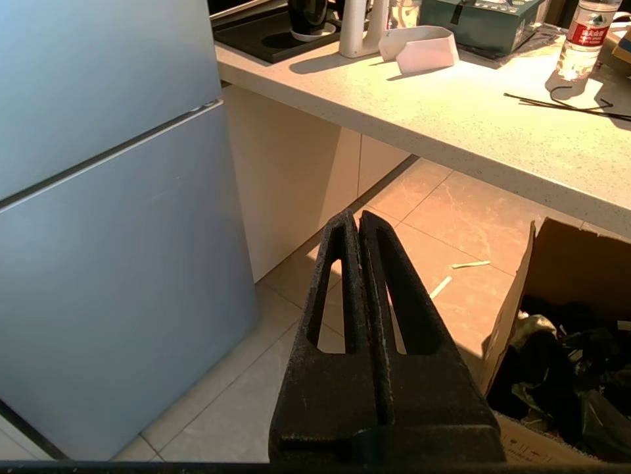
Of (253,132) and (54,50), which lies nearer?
(54,50)

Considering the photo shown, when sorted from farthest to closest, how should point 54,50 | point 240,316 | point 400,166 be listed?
1. point 400,166
2. point 240,316
3. point 54,50

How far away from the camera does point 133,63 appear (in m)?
0.675

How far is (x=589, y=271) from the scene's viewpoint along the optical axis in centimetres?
113.0

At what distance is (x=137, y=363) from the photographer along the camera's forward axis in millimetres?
986

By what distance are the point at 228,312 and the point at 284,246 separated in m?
0.315

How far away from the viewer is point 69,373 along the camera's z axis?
84.2 cm

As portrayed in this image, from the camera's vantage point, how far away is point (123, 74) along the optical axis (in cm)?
67.2

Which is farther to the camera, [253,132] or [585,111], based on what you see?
[253,132]

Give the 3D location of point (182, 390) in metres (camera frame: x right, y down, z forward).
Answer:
(-0.369, 0.422, 1.177)

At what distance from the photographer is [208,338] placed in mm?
1162

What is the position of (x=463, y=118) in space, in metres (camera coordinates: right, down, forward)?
(0.236, -0.190, 0.674)

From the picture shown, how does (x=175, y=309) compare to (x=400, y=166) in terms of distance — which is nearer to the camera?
(x=175, y=309)

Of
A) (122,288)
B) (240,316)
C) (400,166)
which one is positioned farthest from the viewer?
(400,166)

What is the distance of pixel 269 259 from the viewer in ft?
4.473

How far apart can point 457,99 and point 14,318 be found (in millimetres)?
828

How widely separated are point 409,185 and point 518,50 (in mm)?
1011

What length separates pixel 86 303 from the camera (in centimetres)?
80.3

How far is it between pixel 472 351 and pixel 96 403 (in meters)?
1.021

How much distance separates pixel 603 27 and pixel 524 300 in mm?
798

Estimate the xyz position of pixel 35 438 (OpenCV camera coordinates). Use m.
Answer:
(-0.585, 0.421, 0.888)

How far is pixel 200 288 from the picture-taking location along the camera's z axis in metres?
1.043

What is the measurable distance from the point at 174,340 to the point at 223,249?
0.257 meters
